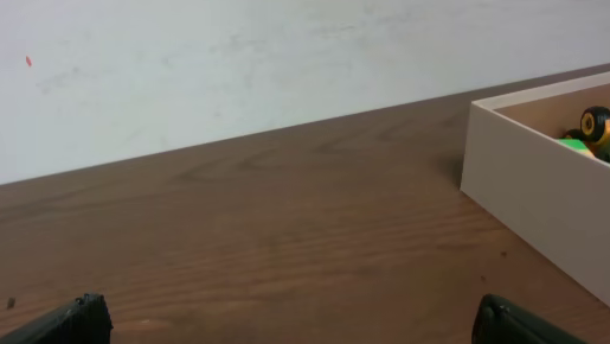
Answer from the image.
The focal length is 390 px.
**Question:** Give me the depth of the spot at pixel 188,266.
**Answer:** About 0.364 m.

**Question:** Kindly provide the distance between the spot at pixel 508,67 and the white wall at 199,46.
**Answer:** ~0.526 m

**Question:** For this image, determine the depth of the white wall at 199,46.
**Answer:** Estimated at 0.538 m.

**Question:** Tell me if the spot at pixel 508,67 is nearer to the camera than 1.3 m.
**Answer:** yep

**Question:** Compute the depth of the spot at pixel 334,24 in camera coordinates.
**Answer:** It's roughly 0.574 m from the lens.

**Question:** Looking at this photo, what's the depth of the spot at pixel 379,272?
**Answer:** I'd say 0.336 m.

